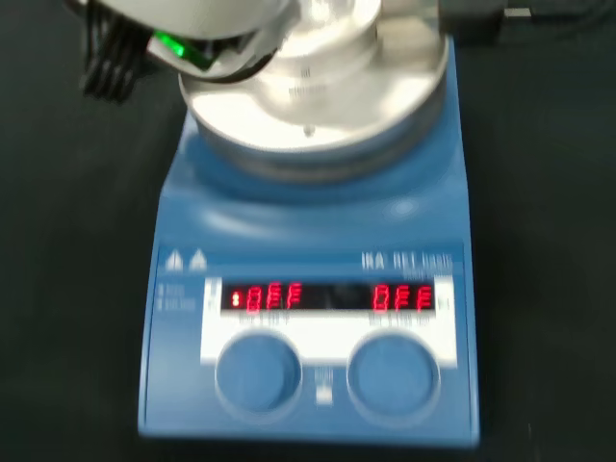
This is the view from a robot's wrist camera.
> what is distance between the lit red display at (327, 297) and point (123, 220)
Measure in cm. Return JSON.
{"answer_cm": 16.0}
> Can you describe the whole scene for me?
A blue lab hotplate stirrer with a round silver plate sits on a dark surface, with two round knobs and red OFF readouts on its front panel. Part of a pale device with a small green light reaches in at the top left, and a dark piece of equipment is at the top right. The picture is somewhat blurry.
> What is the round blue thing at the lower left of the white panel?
It is a control knob.
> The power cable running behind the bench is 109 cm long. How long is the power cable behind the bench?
The power cable behind the bench is 109 cm long.
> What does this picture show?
It shows a blue IKA laboratory hotplate stirrer on a dark surface, with both of its red readouts saying OFF.
